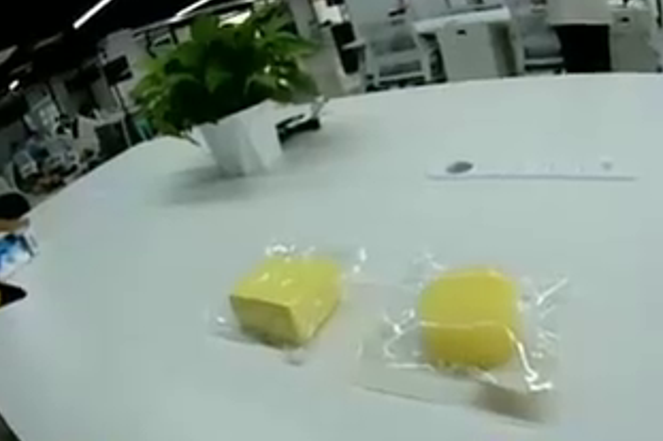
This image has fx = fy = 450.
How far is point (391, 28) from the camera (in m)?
3.250
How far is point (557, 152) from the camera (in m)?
0.553
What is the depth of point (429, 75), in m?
3.065
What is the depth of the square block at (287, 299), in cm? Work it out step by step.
True span ≈ 10.8 cm
Endpoints: (229, 299), (342, 299)
Span in the image = 342 - 229 = 113 px
Depth = focal length · true span / span in the image = 450 · 10.8 / 113 = 43.0 cm
